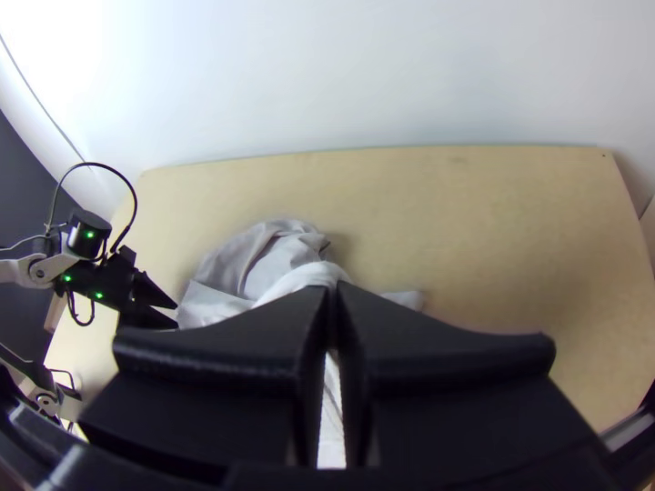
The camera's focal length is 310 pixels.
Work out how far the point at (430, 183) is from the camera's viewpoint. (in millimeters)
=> About 479mm.
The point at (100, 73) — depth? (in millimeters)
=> Approximately 557mm.
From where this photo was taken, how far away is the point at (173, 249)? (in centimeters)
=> Depth: 59.1cm.
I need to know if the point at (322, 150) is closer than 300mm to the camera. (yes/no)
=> no
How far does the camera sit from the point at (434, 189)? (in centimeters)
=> The camera is 46.9cm from the point at (434, 189).
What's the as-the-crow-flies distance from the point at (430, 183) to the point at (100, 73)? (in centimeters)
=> Looks like 83.5cm.
